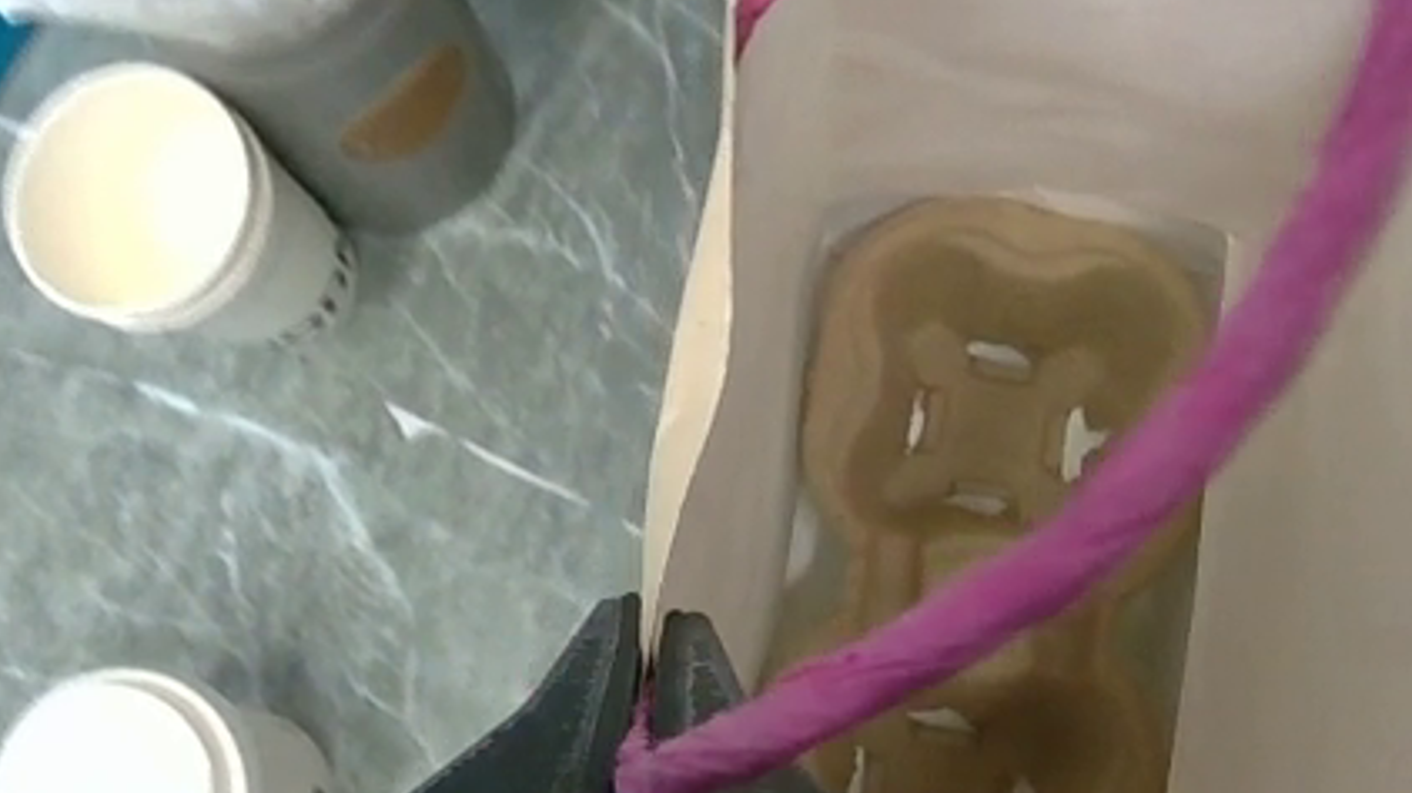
**depth of the paper cup located at (155,222)
(Unit: centimetres) A rough figure will do. Tell me briefly.**
Roughly 44 cm from the viewpoint.

**The paper cup located at (155,222) — how wide is it in reality, in centimetres? A rough figure will do. Answer in a sentence.**
My estimate is 11 cm.

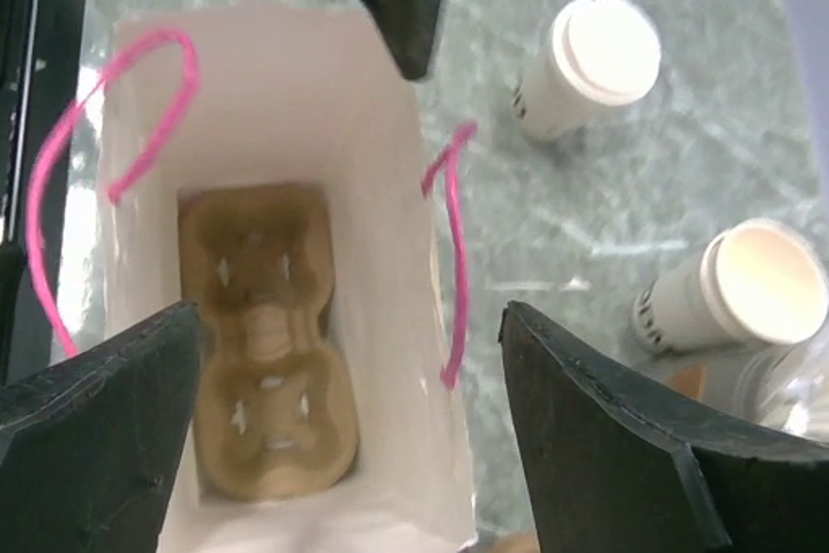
**depth of the paper cup located at (597,64)
(Unit: centimetres) A rough figure will do. Tell me briefly.**
Roughly 47 cm from the viewpoint.

